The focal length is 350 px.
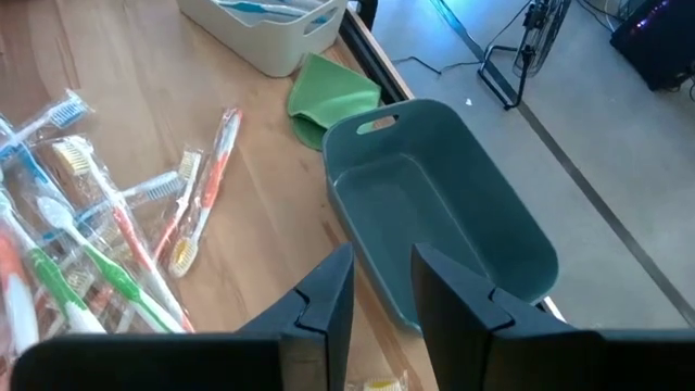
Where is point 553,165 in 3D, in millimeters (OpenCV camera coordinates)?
(942, -144, 1655)

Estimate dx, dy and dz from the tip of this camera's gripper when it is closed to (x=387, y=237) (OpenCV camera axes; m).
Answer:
(0.023, 0.023, 0.243)

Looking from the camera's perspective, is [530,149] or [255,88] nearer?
[255,88]

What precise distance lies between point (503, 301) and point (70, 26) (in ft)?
1.68

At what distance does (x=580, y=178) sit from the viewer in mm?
1653

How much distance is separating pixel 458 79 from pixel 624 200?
979 millimetres

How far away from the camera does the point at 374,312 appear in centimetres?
31.6

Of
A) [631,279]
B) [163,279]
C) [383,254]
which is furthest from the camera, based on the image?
[631,279]

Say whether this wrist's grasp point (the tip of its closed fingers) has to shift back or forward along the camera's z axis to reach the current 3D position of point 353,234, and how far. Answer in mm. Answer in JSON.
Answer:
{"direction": "forward", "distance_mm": 191}

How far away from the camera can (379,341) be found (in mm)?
305

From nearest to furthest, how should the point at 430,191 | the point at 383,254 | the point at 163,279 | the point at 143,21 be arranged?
the point at 163,279
the point at 383,254
the point at 430,191
the point at 143,21

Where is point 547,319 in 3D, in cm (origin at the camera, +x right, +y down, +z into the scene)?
(3.4, 2.2, 6.1)

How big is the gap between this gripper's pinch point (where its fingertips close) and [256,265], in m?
0.23

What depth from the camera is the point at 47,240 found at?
259mm

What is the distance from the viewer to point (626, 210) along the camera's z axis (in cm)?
162.6

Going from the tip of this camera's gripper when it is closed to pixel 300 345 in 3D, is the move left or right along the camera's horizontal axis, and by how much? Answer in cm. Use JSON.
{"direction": "left", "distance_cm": 1.7}

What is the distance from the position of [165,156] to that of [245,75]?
0.14m

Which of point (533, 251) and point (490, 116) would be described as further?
point (490, 116)

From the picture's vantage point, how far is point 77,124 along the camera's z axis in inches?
13.19

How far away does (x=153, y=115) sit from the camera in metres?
0.36

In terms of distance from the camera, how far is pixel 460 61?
1855 millimetres

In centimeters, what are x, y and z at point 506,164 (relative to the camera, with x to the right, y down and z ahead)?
(69.2, -14.3, 159.3)

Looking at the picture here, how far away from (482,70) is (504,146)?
466 millimetres

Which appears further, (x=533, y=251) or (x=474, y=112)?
(x=474, y=112)

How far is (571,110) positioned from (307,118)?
77.54 inches

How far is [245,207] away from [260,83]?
16.0 cm

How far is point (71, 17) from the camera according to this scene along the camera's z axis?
0.39m
